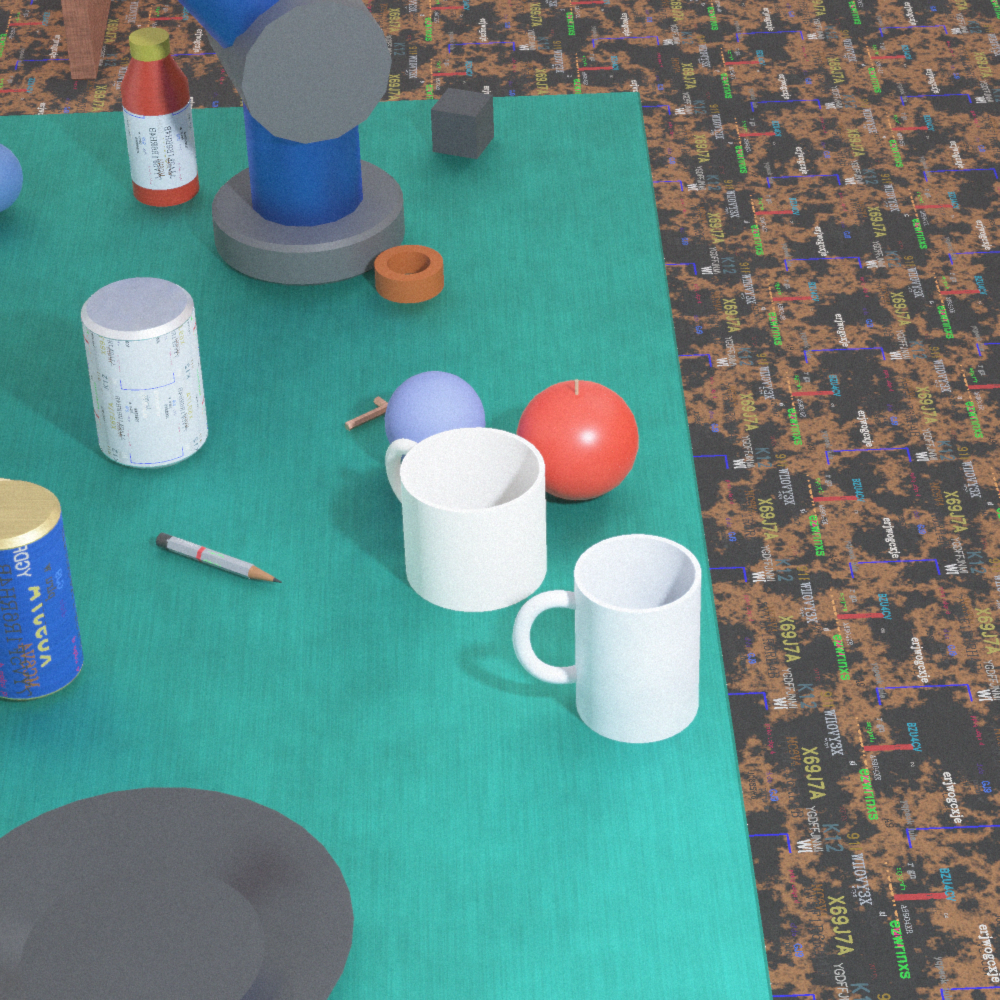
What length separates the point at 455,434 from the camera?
1.729 meters

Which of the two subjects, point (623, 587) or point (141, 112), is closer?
point (623, 587)

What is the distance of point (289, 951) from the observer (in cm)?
146.4

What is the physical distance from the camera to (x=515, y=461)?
1732 mm

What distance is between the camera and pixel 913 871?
8.929ft

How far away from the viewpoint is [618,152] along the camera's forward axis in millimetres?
2164

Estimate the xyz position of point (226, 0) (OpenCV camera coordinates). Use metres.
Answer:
(-0.189, -0.345, 1.894)

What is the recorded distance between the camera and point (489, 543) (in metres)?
1.675

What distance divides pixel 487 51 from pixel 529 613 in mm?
2675

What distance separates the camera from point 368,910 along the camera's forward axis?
150.0cm

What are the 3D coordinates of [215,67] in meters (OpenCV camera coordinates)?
(-0.429, -0.653, 4.135)

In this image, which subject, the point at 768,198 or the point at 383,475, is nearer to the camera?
the point at 383,475

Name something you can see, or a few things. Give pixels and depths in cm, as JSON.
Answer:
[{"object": "ball", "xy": [432, 407], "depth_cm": 178.2}, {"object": "pencil", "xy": [212, 558], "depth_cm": 174.4}]

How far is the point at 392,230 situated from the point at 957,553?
1281 mm

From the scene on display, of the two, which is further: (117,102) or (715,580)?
(117,102)

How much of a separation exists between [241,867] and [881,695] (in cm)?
152.2

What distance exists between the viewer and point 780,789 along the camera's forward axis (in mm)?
2822

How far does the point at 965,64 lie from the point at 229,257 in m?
2.282
